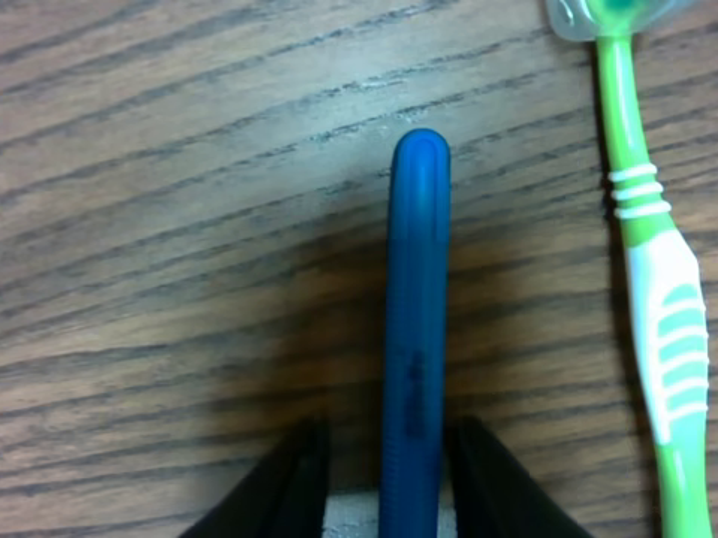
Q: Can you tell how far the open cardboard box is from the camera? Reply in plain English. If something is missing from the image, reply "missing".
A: missing
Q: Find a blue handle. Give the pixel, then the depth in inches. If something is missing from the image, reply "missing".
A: <416, 299>, 3.3 in
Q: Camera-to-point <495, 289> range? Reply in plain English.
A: Point <495, 289> sits about 3.7 in away.
